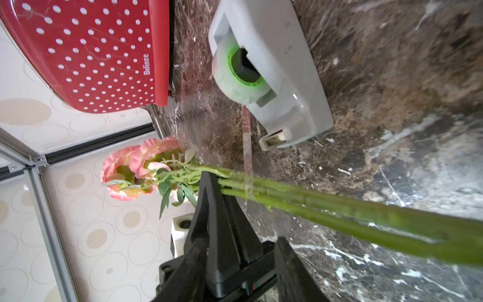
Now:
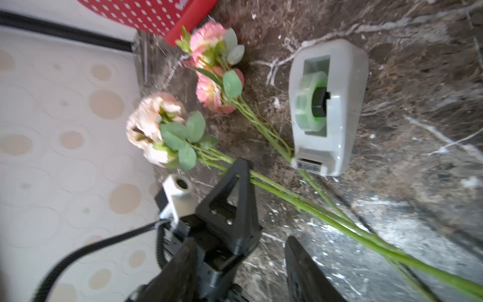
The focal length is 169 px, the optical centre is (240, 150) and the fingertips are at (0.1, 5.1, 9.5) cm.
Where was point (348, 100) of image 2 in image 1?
[263, 38]
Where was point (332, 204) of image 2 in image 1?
[344, 173]
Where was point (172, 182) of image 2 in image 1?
[173, 227]
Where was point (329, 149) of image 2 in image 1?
[290, 107]
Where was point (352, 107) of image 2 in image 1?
[283, 45]
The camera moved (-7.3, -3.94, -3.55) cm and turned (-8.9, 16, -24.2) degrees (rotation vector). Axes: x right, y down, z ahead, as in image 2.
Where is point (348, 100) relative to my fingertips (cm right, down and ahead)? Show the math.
Same point in image 1: (263, 38)
Lens distortion: small
Corrected for the turn = (263, 38) rotated by (8.9, -16, 24.2) degrees = (270, 14)
Disparity in y = 14 − 100 = -86 px
Pixels from centre = 14 − 150 = -136 px
Depth = (focal length × move down − pixels from centre × move ahead) / disparity = (169 × (-3.94) − (-136) × (-3.55)) / (-86) = (-665.86 − 482.8) / (-86) = -1148.66 / (-86) = 13.4 cm
Right of the camera ≈ 8.6 cm
Down from the camera ≈ -3.7 cm
Offset = (right, down, depth) − fingertips = (8.6, -3.7, 13.4) − (0.1, 5.1, 9.5) = (8.5, -8.8, 3.9) cm
Between the fingers? no
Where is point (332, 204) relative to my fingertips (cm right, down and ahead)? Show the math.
Same point in image 1: (344, 173)
Lens distortion: small
Corrected for the turn = (344, 173) rotated by (8.9, -16, 24.2) degrees = (276, 172)
Disparity in x = 276 − 332 = -56 px
Pixels from centre = 276 − 240 = 36 px
Depth = (focal length × move right − pixels from centre × move ahead) / disparity = (169 × (-7.3) − 36 × (-3.55)) / (-56) = (-1233.7 − (-127.8)) / (-56) = -1105.9 / (-56) = 19.7 cm
Right of the camera ≈ 10.8 cm
Down from the camera ≈ 5.9 cm
Offset = (right, down, depth) − fingertips = (10.8, 5.9, 19.7) − (0.1, 5.1, 9.5) = (10.7, 0.8, 10.2) cm
Between the fingers? no
